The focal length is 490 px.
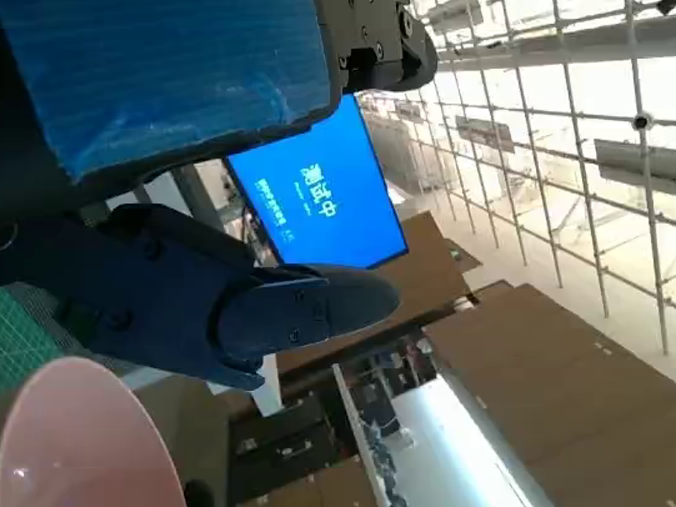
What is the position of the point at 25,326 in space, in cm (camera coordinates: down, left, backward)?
(6.4, 27.2, -42.6)

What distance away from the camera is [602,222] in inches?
135.81

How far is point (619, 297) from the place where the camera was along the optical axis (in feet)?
10.982

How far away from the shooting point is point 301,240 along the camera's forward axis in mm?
1197

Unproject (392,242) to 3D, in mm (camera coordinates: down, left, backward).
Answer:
(-27, -138, -1229)

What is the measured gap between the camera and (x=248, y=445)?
3.032 m

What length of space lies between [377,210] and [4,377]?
3.007ft

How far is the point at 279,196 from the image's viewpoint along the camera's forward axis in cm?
115.1

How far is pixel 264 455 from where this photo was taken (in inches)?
114.36

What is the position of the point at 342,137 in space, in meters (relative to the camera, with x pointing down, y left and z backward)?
(-0.265, -0.012, -1.124)

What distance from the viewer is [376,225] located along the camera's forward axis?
1.207m

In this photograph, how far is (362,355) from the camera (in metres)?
3.593

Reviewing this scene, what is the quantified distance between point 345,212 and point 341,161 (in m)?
0.124

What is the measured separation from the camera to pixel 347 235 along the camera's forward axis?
120.7cm
